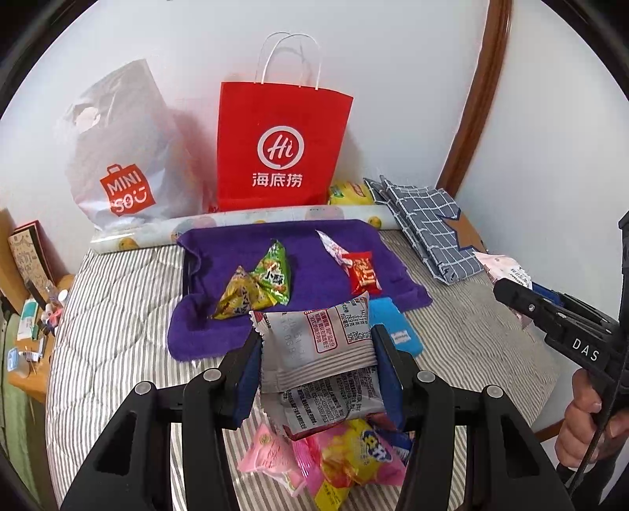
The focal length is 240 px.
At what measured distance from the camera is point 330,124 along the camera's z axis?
0.383 metres

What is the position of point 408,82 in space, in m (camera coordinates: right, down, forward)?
(0.225, -0.468, 0.450)

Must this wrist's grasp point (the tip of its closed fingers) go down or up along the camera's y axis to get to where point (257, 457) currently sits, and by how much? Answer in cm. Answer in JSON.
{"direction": "down", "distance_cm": 13.2}

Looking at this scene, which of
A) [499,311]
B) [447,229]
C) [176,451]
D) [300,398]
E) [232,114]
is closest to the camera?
[300,398]

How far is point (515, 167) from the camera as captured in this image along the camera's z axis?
18.43 inches

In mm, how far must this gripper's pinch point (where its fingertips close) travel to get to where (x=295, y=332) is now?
27

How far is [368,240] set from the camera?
457mm

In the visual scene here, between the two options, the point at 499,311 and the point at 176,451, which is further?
the point at 499,311

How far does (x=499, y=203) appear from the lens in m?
0.546

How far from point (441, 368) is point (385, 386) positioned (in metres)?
0.278

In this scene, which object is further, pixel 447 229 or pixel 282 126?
pixel 447 229

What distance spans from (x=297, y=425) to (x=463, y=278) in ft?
1.563

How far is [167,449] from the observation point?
0.164 feet

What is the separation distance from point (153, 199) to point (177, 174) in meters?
0.059

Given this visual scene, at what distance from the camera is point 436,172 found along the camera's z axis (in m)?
0.696

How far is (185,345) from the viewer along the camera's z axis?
0.756ft

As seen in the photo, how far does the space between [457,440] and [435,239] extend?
0.417 meters

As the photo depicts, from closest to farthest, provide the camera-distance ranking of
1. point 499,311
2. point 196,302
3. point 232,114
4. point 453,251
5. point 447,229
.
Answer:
point 196,302 < point 232,114 < point 499,311 < point 453,251 < point 447,229

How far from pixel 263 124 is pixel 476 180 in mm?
649

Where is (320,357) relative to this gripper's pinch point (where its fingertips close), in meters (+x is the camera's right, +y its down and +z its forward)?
(0.001, 0.004, -0.031)

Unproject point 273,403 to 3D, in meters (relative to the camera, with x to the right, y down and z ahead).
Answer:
(-0.020, 0.060, 0.094)

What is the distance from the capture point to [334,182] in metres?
0.570

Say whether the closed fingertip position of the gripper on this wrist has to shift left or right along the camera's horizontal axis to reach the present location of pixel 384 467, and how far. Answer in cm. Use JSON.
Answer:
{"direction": "right", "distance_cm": 5.4}

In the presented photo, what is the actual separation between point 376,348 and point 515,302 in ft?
0.403

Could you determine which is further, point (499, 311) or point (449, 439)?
point (499, 311)

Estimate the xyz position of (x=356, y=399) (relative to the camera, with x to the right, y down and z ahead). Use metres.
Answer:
(0.016, 0.057, 0.094)

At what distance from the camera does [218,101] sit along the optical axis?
1.206ft
